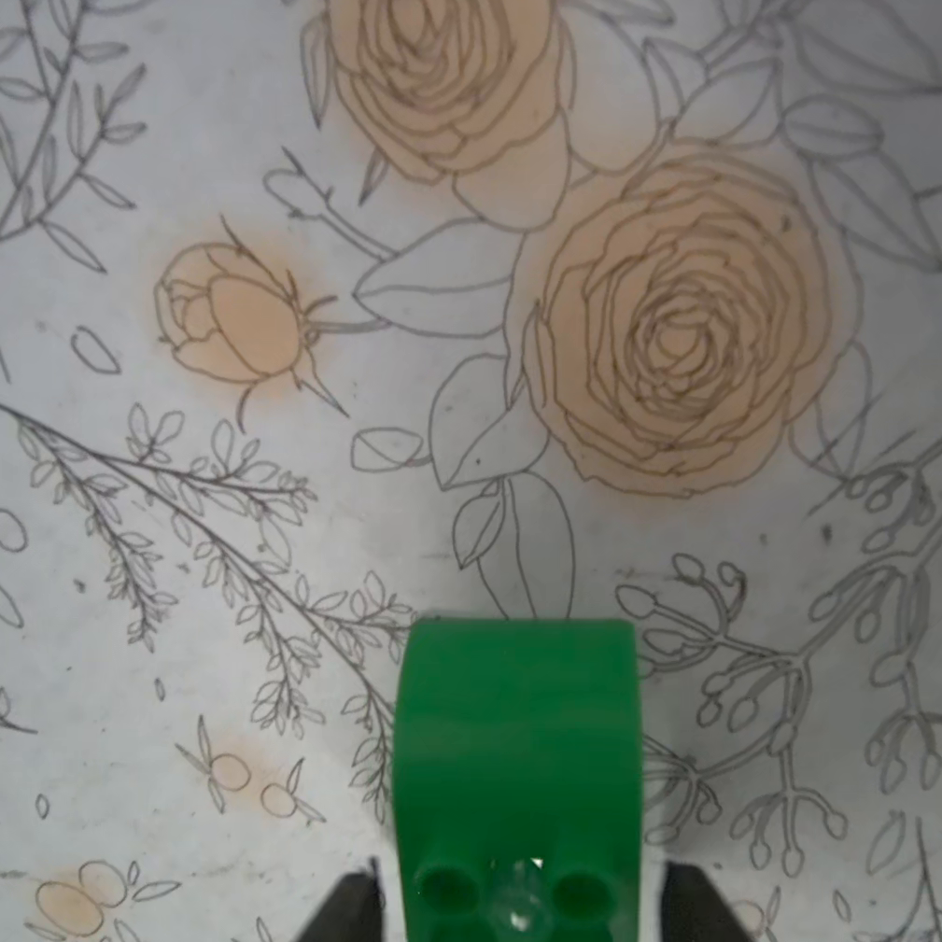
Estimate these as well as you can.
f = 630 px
Prompt: The dark green lego brick at (x=519, y=751), left or right of the fingertips, and how much?
Response: 0.1cm to the right

Prompt: Which direction along the image's vertical axis must the gripper shift to point at the dark green lego brick at (x=519, y=751)?
Response: Up

